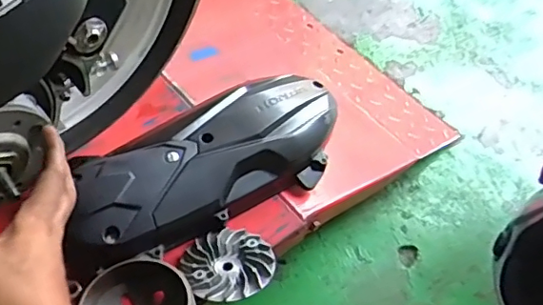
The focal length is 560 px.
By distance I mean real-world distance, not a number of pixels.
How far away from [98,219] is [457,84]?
2.472ft

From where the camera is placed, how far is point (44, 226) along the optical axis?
1.258 feet

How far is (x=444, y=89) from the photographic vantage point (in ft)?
3.610

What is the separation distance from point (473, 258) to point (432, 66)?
0.400 metres

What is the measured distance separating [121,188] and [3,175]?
237mm

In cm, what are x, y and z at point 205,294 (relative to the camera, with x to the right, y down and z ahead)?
(-7.6, 16.4, 63.4)

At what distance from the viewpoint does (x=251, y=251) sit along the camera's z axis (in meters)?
0.682

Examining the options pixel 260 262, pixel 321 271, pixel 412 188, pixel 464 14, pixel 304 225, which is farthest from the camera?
pixel 464 14

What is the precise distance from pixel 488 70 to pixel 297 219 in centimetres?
61.1

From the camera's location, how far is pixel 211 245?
69.2 cm

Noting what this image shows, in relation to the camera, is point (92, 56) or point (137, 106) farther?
point (137, 106)

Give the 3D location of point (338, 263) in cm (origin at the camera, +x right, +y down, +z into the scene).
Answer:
(10.2, 17.3, 88.7)

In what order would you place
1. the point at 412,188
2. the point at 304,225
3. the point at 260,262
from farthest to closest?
1. the point at 412,188
2. the point at 304,225
3. the point at 260,262

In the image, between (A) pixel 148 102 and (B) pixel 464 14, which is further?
(B) pixel 464 14

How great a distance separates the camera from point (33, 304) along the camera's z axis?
0.343 meters

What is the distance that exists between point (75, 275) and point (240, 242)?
0.206 m

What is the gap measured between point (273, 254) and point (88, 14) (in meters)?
0.359

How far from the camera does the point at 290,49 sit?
3.509 ft

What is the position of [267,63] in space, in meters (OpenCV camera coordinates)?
(-0.010, -0.156, 1.004)

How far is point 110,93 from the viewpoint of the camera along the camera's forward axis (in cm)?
68.3

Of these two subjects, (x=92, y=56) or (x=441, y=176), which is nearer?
(x=92, y=56)

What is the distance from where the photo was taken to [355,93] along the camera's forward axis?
1022 mm

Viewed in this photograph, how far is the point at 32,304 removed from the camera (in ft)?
1.125
